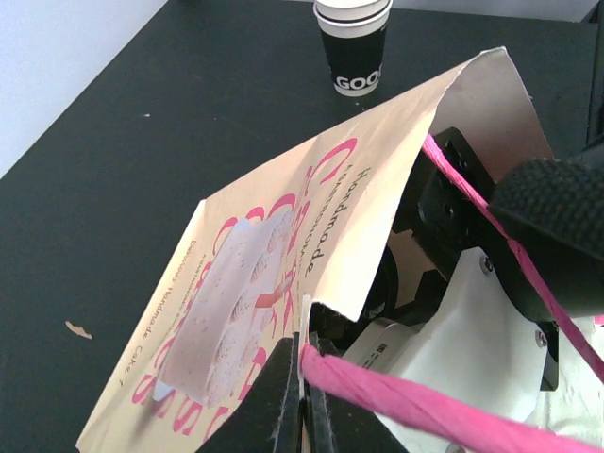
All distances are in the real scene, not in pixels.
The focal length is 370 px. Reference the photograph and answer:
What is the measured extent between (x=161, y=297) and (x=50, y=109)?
17.41 inches

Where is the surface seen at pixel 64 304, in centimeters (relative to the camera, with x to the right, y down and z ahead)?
(-26.3, 8.3, 40.5)

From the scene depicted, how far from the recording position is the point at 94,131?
54.6cm

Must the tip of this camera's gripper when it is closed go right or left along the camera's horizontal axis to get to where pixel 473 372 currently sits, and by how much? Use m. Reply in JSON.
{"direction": "right", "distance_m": 0.049}

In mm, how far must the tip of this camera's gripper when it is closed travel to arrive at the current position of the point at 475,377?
52

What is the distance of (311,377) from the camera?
70 millimetres

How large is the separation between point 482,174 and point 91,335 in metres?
0.394

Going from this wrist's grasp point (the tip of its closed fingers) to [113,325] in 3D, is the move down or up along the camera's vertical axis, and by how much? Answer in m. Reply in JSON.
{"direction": "down", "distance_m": 0.067}

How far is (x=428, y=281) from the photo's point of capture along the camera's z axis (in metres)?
0.158

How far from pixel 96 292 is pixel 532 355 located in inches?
16.34

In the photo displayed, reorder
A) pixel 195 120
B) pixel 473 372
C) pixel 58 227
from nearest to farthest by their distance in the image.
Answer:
1. pixel 473 372
2. pixel 58 227
3. pixel 195 120

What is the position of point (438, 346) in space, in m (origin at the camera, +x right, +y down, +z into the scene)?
(0.039, 0.034, 0.105)

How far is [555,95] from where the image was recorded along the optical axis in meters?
0.443

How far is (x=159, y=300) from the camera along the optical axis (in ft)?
1.192

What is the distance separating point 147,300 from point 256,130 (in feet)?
0.824

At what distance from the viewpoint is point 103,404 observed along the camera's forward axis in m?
0.336

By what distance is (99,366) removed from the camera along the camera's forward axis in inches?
14.26

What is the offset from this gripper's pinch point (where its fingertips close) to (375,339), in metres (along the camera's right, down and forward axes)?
(0.025, 0.006, 0.036)

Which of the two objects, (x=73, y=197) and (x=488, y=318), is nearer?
(x=488, y=318)

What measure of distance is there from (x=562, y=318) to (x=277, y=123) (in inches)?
16.84

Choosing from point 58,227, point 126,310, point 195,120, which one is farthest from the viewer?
point 195,120

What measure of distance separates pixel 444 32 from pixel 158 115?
434 millimetres

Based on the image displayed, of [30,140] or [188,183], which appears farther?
[30,140]

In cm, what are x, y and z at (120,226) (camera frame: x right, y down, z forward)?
(-22.1, -0.3, 44.7)

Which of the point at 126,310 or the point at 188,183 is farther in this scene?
the point at 188,183

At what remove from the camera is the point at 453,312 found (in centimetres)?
11.3

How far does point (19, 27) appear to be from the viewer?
52.8cm
